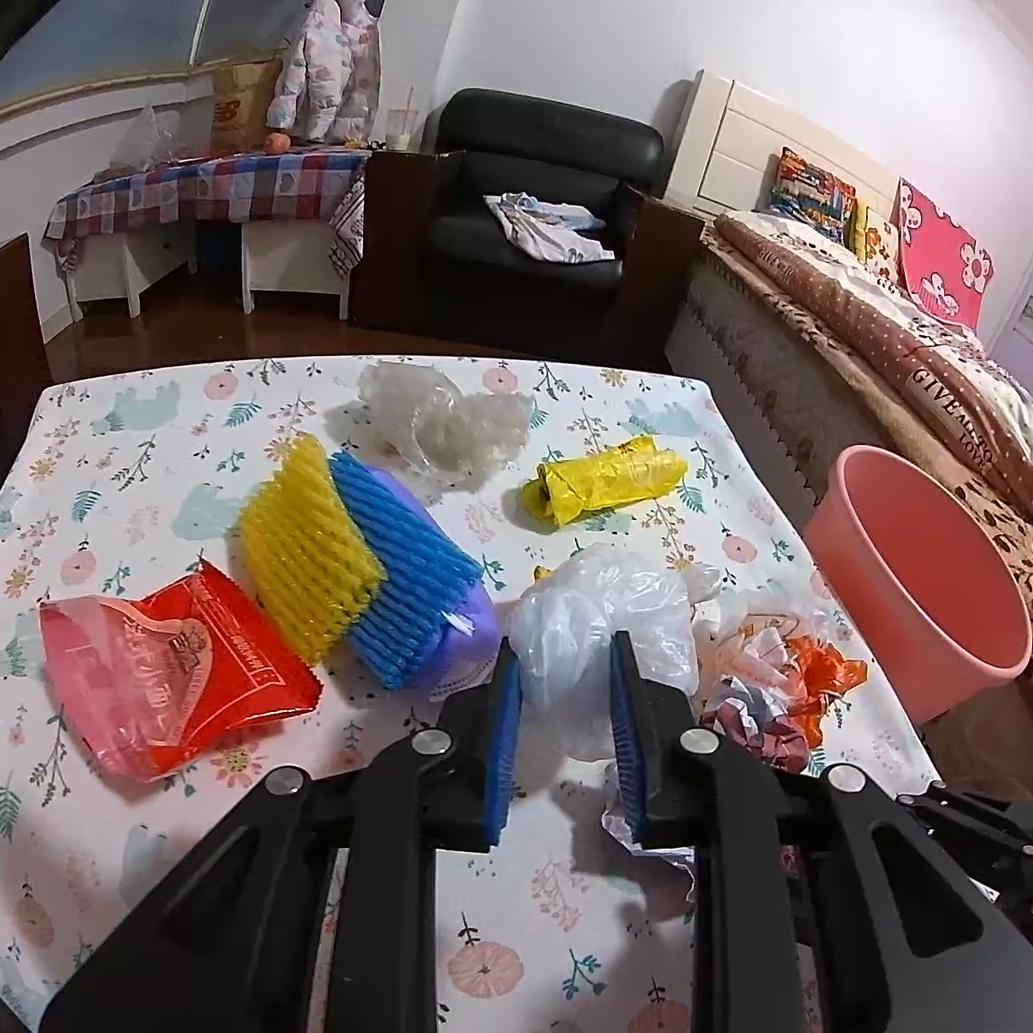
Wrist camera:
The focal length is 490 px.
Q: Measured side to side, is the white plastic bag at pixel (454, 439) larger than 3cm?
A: yes
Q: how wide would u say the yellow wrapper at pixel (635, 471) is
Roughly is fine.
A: 3cm
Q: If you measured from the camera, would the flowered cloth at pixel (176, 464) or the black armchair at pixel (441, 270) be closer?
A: the flowered cloth
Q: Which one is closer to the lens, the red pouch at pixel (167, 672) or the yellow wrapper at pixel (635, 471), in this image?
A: the red pouch
